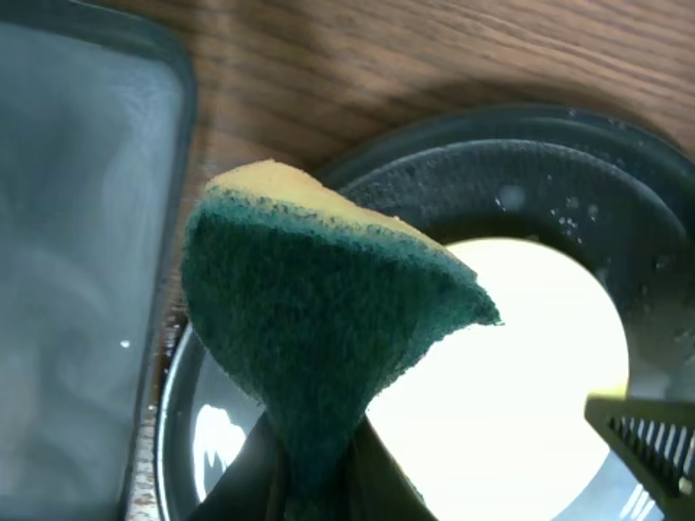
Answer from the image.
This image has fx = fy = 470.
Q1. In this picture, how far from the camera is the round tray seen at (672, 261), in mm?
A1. 284 mm

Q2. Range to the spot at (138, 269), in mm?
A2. 218 mm

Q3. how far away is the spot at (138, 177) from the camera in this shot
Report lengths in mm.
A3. 209 mm

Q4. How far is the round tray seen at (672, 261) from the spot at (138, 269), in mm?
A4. 295 mm

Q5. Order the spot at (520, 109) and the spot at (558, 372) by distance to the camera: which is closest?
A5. the spot at (520, 109)

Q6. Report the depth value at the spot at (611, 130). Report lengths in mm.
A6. 245 mm

